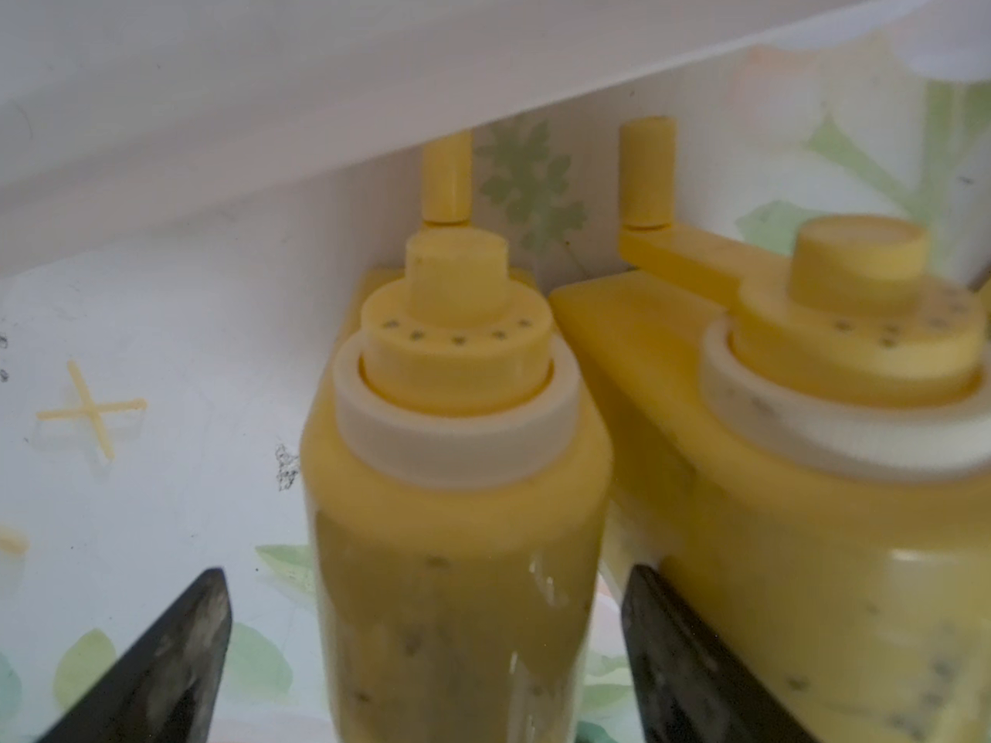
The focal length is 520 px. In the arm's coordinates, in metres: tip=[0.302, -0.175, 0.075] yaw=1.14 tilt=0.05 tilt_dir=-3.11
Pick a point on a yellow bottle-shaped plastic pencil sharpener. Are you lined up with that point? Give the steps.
Yellow bottle-shaped plastic pencil sharpener: at (843, 492)
Spot straight below the gripper: (439, 401)
Gap right in the image ≈ 0.048 m
Gap up in the image ≈ 0.042 m (measured parallel to the ground, though from here the point appears below the landing spot)
Image right, in the arm's axes = (cos(yaw), sin(yaw)) = (cos(1.14), sin(1.14)) = (0.418, 0.909)
Image up, in the arm's axes = (-sin(yaw), cos(yaw)) = (-0.909, 0.418)
Move = gap right × image right + gap up × image up = 0.048 × (0.418, 0.909) + 0.042 × (-0.909, 0.418) = (-0.018, 0.061) m
Target = tip + move = (0.302, -0.175) + (-0.018, 0.061) = (0.284, -0.114) m
Distance to move = √((-0.018)² + 0.061²) = 0.064 m
Lined up (within 0.02 m)? 0.064 ≥ 0.02, so no
